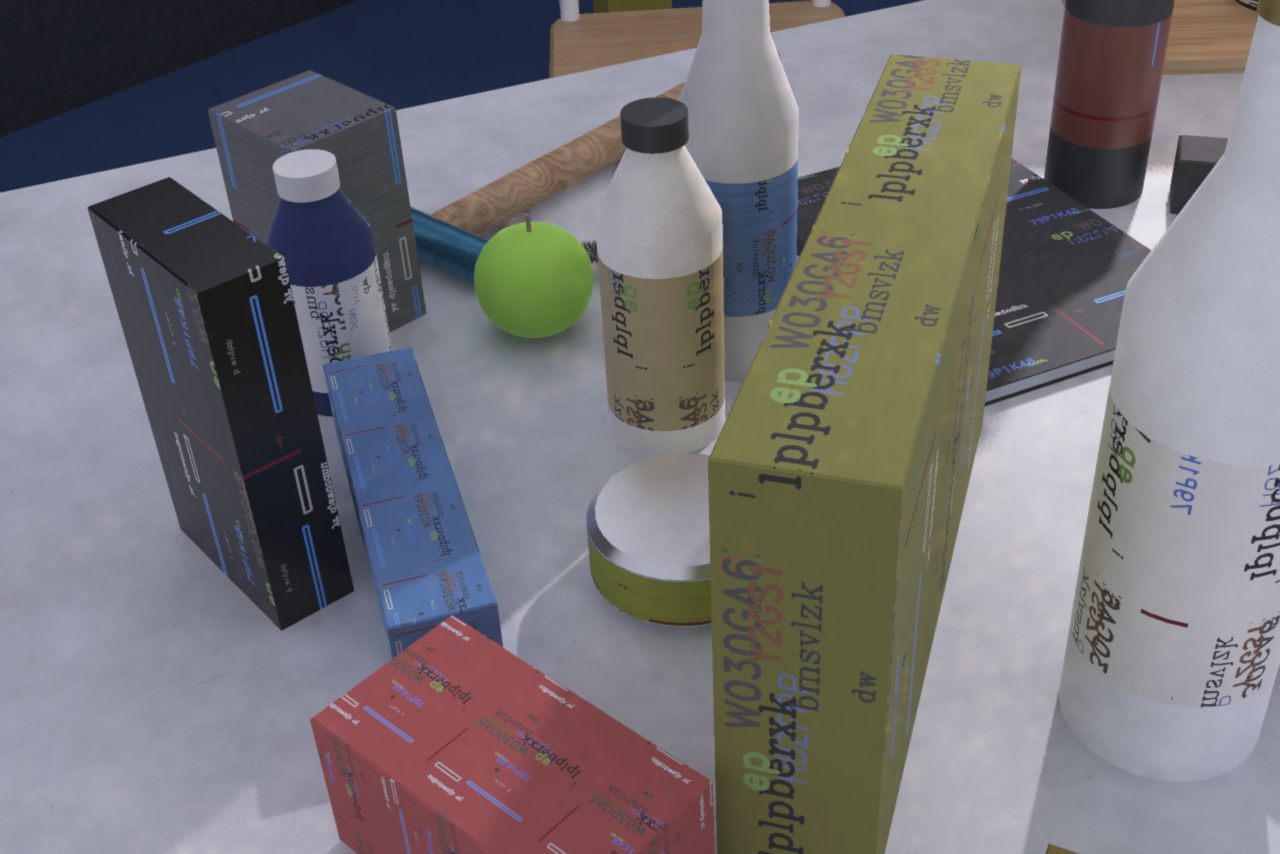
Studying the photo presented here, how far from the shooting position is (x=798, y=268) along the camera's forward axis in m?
0.521

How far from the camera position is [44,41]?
314.3 centimetres

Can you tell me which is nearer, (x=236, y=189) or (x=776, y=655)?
(x=776, y=655)

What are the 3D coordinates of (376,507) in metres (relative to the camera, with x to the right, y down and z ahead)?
(-0.114, 0.035, 0.665)

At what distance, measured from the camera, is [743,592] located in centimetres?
46.5

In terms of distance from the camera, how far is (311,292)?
2.447ft

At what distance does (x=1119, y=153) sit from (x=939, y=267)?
1.459 feet

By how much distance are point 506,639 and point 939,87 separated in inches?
11.55

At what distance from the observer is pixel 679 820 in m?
0.494

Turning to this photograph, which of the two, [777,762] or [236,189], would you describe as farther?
[236,189]

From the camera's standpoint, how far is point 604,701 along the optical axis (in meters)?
0.621

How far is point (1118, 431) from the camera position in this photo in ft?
1.692

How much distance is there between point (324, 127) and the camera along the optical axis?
2.544 feet

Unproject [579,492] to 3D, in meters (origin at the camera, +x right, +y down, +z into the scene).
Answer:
(-0.029, 0.031, 0.731)

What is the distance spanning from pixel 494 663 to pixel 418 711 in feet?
0.109

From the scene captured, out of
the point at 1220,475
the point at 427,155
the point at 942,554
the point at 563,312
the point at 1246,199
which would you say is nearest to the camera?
the point at 1246,199

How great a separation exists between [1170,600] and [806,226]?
42.9cm
